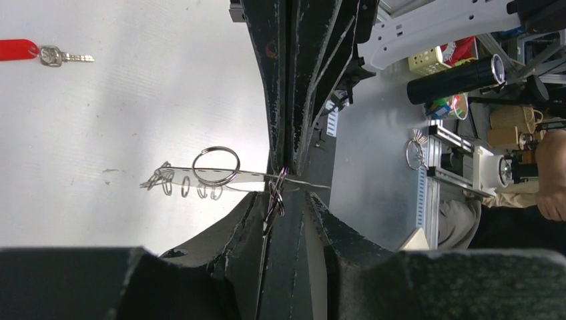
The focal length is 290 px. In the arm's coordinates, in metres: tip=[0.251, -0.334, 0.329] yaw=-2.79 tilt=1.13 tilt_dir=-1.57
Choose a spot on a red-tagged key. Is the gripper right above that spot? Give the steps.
Red-tagged key: pixel (18, 49)
Spot straight below the gripper: (154, 200)
Gap right in the image: about -0.155 m
Gap up in the image: about 0.168 m
Image right, in the arm's axes = (cos(yaw), sin(yaw)) = (cos(-2.79), sin(-2.79)) = (-0.939, -0.344)
Image up, in the arm's axes = (-sin(yaw), cos(yaw)) = (0.344, -0.939)
Move = gap right * image right + gap up * image up = -0.155 * (-0.939, -0.344) + 0.168 * (0.344, -0.939) = (0.203, -0.104) m
Target = tip + move = (0.251, -0.334) + (0.203, -0.104) = (0.454, -0.438) m
Length of the move = sqrt(0.203^2 + (-0.104)^2) = 0.228 m
Lined up (within 0.02 m)? 0.228 >= 0.02, so no
